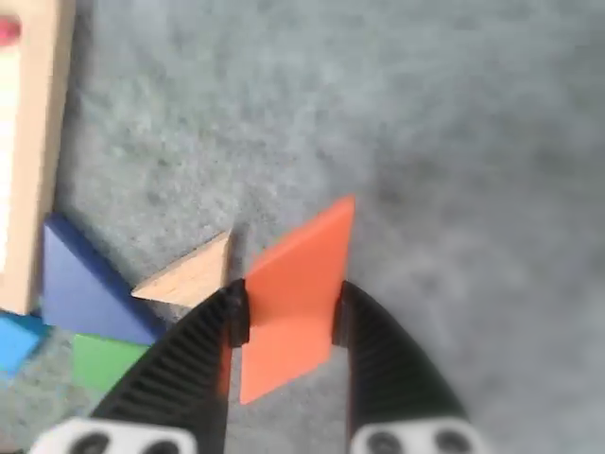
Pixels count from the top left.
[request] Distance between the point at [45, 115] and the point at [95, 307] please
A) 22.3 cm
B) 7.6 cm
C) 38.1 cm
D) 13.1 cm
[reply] B)
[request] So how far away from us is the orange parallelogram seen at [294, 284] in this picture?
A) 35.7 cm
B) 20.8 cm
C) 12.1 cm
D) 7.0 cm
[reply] C)
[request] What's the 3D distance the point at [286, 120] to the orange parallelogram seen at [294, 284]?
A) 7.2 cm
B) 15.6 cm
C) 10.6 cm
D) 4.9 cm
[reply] D)
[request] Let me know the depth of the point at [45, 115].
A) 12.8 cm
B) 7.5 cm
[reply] A)
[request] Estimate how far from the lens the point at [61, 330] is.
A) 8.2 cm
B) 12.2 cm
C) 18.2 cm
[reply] C)
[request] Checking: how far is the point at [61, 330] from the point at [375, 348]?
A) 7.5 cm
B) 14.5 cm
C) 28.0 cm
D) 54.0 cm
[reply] B)
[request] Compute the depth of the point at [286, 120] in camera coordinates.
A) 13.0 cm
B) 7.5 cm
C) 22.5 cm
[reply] A)
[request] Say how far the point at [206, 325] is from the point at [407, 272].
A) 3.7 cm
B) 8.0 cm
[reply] B)
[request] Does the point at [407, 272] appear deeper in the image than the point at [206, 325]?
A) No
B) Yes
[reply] B)
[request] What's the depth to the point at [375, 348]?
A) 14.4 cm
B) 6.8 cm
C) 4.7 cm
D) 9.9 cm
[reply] D)
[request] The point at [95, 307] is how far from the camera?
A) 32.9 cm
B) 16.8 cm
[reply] B)
